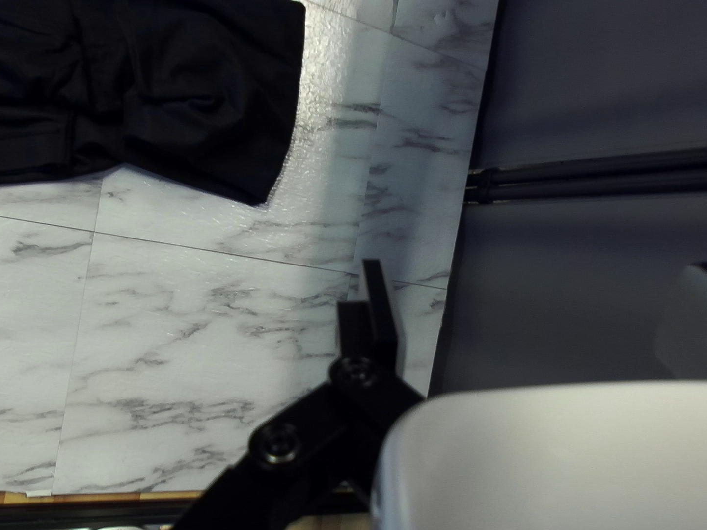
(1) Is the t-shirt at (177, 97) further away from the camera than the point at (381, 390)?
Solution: Yep.
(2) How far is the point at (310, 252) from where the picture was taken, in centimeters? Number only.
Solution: 63.2
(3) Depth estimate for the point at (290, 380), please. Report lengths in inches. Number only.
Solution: 24.9
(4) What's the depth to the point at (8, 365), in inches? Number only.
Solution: 19.0
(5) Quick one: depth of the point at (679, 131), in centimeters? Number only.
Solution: 54.3
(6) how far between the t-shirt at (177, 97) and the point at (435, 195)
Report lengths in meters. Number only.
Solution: 0.369
